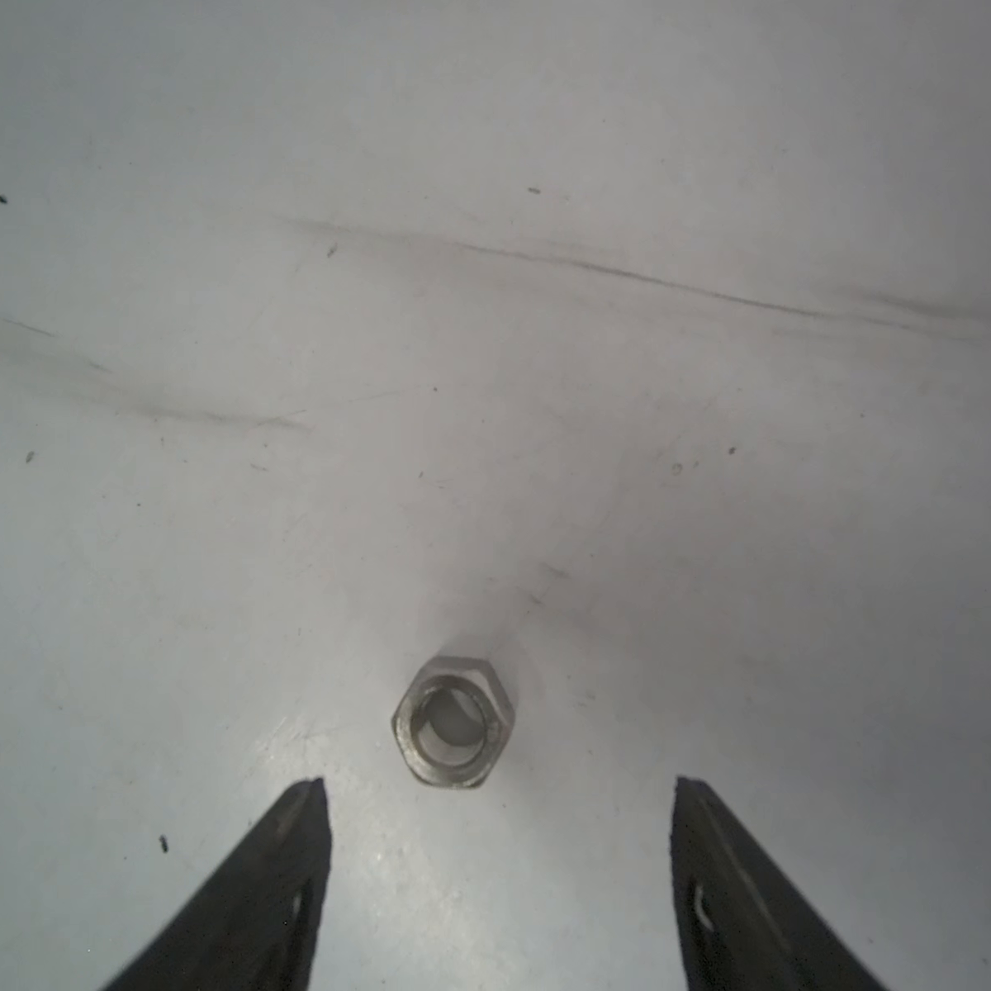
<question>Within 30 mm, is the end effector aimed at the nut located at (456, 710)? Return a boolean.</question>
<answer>True</answer>
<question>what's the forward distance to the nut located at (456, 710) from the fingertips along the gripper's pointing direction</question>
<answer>3 cm.</answer>
